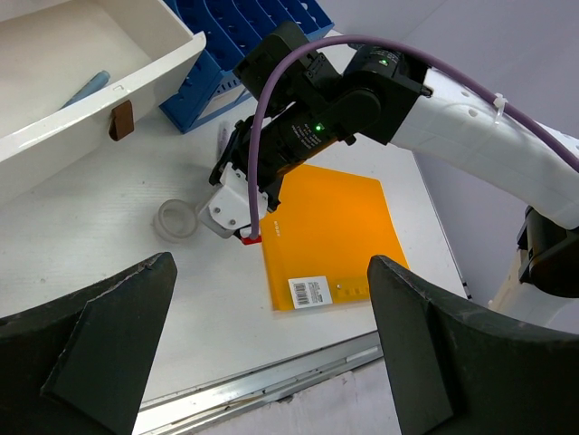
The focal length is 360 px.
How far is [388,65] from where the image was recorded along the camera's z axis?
278mm

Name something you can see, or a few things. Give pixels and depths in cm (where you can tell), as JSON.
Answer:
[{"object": "orange folder", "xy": [330, 231], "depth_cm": 59.6}, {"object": "blue stick", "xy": [89, 86]}]

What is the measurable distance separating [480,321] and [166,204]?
1.307 feet

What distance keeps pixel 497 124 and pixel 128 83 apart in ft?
1.01

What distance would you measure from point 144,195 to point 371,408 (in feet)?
1.42

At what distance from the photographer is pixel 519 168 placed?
0.974 ft

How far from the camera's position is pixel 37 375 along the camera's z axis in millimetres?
69

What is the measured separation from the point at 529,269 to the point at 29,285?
1.595 feet

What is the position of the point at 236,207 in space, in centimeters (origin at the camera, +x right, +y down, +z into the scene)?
(-4.4, -1.3, 34.4)

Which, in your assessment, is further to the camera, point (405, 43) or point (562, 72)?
point (405, 43)

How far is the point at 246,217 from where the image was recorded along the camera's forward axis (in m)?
0.35

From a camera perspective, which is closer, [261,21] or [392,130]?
[392,130]

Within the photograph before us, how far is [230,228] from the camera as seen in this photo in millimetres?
352

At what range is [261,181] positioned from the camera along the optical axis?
39.2cm

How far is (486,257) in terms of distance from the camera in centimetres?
81.0

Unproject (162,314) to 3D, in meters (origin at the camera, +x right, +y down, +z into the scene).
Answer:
(-0.047, 0.036, 0.137)

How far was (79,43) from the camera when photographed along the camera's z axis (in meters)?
0.36

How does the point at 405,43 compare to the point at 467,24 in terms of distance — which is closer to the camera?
the point at 467,24
